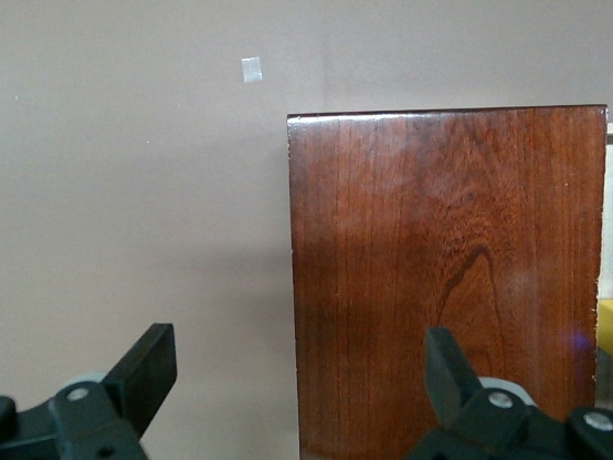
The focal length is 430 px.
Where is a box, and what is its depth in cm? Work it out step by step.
Pixel: (442, 260)
Edges: (293, 288), (597, 279)
Apparent span = √((597 - 293)² + (288 - 279)²) = 304 px
Physical span ≈ 25.3 cm
Distance = focal length × physical span / apparent span = 430 × 25.3 / 304 = 35.8 cm
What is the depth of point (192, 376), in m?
0.600
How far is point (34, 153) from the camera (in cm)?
57.1
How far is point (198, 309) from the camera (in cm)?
58.9
